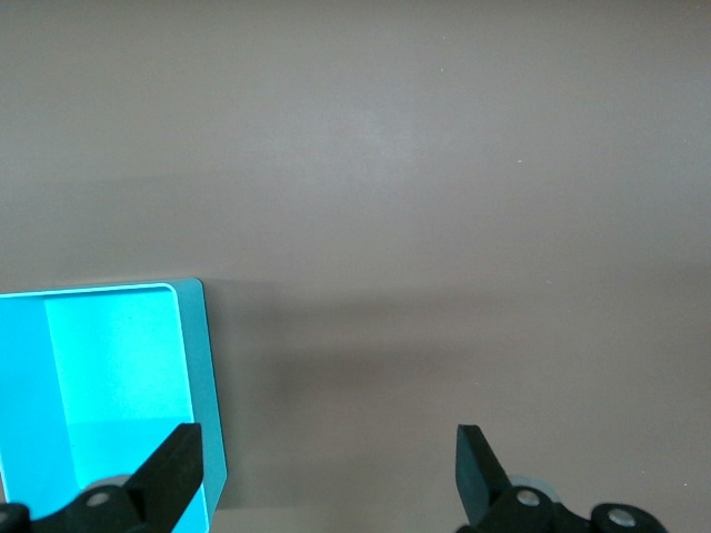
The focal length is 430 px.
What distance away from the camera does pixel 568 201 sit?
0.559 meters

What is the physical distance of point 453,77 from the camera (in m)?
0.538

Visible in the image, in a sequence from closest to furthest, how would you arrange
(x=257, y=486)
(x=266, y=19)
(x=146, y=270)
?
(x=266, y=19), (x=146, y=270), (x=257, y=486)

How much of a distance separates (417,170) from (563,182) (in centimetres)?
19.1

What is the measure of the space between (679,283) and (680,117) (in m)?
0.216

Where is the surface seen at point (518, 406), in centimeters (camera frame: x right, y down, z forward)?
(22.3, 19.0, 60.1)

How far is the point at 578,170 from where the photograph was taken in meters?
0.553

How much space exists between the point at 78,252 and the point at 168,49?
11.55 inches

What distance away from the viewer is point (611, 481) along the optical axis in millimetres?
616

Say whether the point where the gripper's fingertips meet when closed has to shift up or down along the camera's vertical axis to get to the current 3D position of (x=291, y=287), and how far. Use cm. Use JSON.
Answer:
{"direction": "up", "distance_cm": 4.1}

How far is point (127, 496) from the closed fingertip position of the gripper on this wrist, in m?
0.076

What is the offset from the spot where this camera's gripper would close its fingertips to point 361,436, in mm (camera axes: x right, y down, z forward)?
(14, 174, 447)

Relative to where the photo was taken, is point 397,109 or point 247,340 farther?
point 247,340

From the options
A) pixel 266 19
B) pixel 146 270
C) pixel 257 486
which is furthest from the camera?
pixel 257 486

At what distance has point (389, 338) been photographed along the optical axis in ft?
1.933

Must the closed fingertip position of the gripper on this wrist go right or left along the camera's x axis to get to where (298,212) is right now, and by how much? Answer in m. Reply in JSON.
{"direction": "left", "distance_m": 0.069}

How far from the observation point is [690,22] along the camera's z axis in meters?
0.525

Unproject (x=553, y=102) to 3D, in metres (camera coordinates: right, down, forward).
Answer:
(0.246, -0.213, 0.541)

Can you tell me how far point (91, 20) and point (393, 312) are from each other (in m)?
0.534

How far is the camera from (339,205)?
1.851 feet

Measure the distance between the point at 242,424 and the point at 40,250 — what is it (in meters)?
0.365

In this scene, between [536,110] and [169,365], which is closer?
[536,110]

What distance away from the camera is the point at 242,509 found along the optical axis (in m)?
0.632

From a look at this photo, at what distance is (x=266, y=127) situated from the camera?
551 mm

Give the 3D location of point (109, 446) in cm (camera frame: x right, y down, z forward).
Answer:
(-36.1, 25.5, 61.8)

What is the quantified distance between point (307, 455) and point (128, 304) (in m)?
0.329

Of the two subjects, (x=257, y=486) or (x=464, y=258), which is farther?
(x=257, y=486)
